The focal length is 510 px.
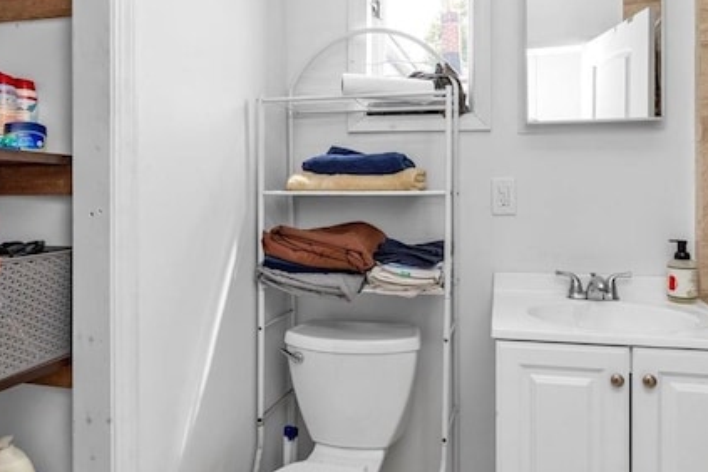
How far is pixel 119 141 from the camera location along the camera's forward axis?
1.06 meters

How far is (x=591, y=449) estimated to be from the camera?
112 centimetres

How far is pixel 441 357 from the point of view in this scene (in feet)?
5.57

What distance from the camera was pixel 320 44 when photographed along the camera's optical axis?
1.77m

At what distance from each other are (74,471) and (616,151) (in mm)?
1604

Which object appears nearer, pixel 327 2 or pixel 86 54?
pixel 86 54

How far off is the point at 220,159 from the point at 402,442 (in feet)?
3.62

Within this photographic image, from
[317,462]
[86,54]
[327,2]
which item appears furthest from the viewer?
[327,2]

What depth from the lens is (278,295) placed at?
1.74 meters

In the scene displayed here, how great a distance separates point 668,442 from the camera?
107 cm

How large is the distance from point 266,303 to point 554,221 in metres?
0.96

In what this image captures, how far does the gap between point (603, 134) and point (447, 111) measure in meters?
0.53

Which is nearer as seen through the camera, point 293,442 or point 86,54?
point 86,54

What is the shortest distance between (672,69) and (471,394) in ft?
3.94

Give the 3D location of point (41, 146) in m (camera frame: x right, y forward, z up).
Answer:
(-0.63, 1.11, 0.18)

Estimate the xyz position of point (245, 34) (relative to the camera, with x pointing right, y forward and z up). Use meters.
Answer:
(-0.31, 1.52, 0.60)

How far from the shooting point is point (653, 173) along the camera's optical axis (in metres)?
1.46

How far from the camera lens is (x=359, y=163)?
4.85 ft

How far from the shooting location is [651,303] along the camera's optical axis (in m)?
1.41

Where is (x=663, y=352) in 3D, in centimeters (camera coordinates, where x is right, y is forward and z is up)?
(69, 107, -26)

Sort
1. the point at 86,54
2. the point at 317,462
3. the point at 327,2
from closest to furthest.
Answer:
the point at 86,54, the point at 317,462, the point at 327,2

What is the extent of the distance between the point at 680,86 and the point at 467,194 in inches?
28.5

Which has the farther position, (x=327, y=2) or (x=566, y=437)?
(x=327, y=2)
